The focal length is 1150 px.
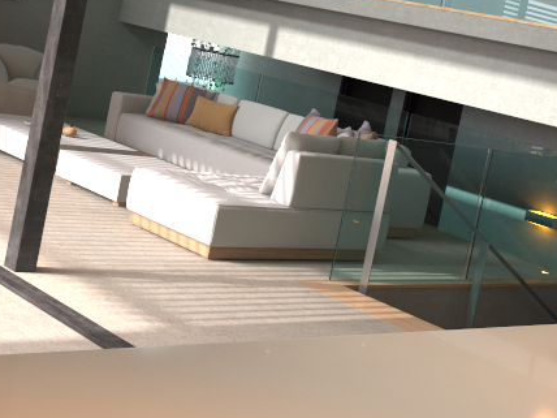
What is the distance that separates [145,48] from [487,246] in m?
7.00

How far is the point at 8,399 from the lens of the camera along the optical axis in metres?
1.90

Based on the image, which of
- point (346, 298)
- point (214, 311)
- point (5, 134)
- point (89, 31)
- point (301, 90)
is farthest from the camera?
point (89, 31)

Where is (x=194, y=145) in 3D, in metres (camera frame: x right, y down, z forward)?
(-0.75, -0.58, 10.42)

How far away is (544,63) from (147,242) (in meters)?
3.55

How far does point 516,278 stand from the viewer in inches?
336

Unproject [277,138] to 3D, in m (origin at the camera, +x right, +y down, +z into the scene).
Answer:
(0.00, -0.65, 10.67)

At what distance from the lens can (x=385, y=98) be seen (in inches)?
505

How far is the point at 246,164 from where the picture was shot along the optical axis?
9.85 meters

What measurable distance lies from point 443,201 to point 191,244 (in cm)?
180

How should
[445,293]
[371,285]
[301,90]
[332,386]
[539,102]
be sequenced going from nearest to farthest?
[332,386] < [371,285] < [445,293] < [539,102] < [301,90]

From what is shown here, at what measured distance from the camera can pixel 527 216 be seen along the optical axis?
8.73m

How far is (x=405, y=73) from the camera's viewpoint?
1015 centimetres

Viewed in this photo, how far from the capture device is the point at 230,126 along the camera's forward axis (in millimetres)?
11181

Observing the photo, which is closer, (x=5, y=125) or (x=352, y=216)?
(x=352, y=216)

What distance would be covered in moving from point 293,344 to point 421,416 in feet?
1.34

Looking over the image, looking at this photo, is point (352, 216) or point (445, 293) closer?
point (352, 216)

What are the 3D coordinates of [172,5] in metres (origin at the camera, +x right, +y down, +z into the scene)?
(-1.19, -2.27, 12.88)

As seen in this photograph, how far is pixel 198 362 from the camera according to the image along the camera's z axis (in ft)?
7.41

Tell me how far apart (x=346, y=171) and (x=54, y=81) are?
2.49 meters

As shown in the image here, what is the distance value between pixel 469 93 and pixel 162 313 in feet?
14.6

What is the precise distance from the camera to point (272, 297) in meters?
6.77

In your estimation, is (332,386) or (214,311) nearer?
(332,386)
